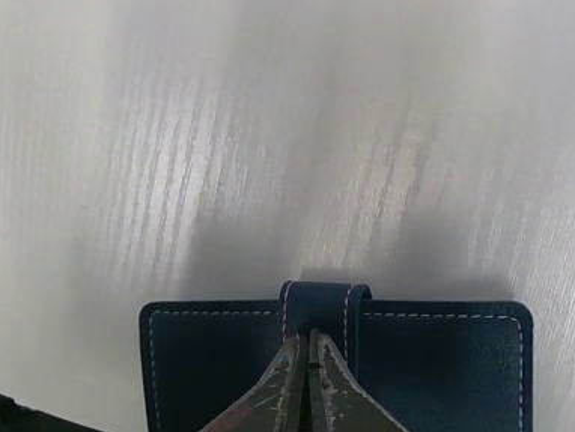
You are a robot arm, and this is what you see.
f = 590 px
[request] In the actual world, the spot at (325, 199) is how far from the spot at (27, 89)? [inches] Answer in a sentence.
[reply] The direct distance between the spot at (325, 199) and the spot at (27, 89) works out to 3.7 inches.
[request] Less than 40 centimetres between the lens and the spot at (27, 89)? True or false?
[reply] true
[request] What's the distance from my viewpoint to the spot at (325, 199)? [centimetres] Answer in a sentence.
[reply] Relative to the camera, the spot at (325, 199) sits at a depth of 15.2 centimetres.
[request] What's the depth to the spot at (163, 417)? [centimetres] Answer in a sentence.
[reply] In camera coordinates, the spot at (163, 417) has a depth of 16.4 centimetres.
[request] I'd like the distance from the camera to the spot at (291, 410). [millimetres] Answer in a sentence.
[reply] The camera sees the spot at (291, 410) at a depth of 93 millimetres.
